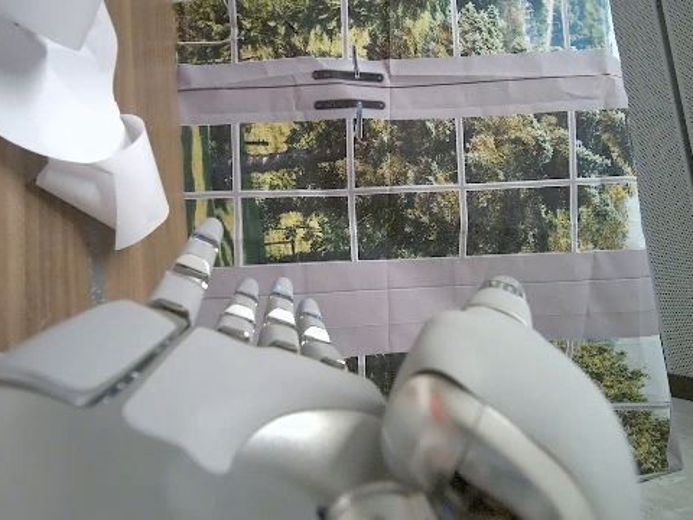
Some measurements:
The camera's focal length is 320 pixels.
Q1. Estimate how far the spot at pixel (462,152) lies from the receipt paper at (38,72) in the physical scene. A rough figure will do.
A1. 567 mm

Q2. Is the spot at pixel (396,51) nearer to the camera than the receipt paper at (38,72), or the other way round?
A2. the receipt paper at (38,72)

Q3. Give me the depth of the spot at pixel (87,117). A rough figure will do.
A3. 237 mm

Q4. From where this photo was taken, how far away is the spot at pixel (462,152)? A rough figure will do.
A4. 592 mm

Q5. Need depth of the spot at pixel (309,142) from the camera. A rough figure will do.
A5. 572 mm

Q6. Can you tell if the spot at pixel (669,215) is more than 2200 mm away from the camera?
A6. no

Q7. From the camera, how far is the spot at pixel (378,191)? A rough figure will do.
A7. 578 mm

